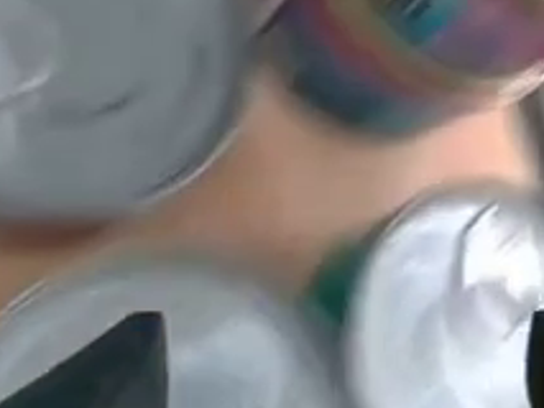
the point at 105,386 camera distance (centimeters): 8.2
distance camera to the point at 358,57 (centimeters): 19.9
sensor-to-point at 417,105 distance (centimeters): 20.8
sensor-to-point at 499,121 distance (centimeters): 25.8
